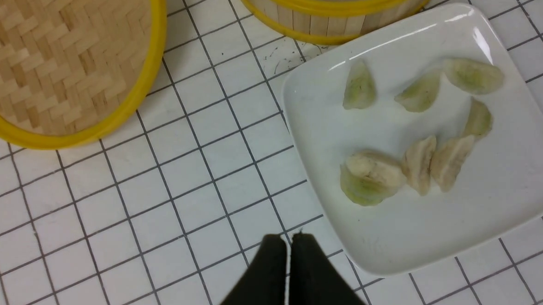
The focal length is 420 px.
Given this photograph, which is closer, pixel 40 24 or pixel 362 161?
pixel 362 161

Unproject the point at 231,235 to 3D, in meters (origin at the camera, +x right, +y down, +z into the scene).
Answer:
(-0.041, 0.085, 0.425)

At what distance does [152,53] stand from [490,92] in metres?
0.34

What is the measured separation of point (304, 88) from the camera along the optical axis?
1.431 ft

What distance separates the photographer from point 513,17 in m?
0.45

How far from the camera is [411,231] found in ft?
1.34

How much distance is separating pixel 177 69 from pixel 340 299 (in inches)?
16.63

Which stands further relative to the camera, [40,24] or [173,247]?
[40,24]

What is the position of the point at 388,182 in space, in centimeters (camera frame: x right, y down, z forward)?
(11.4, 3.0, 40.5)

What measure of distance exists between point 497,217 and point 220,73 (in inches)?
12.64

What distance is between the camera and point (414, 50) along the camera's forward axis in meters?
0.44

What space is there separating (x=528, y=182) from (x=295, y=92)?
24.9 centimetres

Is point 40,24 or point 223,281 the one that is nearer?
point 223,281

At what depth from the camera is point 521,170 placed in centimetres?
41.3

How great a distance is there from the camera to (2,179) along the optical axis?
0.45 m

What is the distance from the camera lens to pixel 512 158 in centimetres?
41.6

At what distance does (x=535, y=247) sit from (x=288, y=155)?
260 millimetres

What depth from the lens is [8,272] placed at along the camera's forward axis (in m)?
0.43

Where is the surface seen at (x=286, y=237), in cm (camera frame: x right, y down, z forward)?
(1.5, 8.7, 42.0)

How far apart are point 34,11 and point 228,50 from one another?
217mm

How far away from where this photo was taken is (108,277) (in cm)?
42.5
